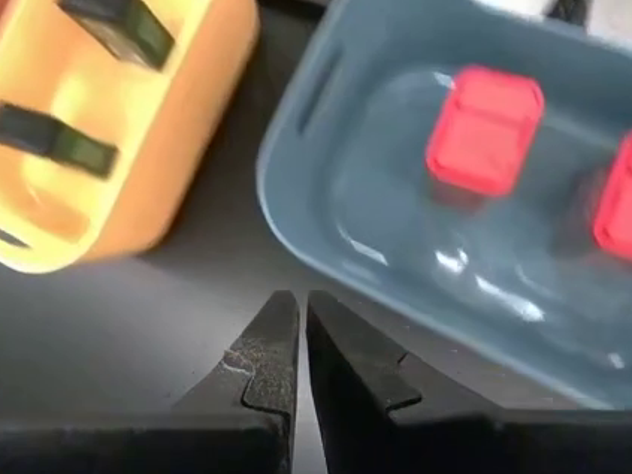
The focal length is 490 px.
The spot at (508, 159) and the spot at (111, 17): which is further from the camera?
The spot at (111, 17), by depth.
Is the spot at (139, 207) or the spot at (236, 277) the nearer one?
The spot at (139, 207) is closer to the camera.
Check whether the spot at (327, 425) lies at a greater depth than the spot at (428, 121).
no
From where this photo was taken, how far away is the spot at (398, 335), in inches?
That's 13.9 inches.
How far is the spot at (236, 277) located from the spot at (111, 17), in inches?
It comes to 8.3 inches.
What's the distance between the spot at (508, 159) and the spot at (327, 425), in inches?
About 9.0 inches, straight-line.
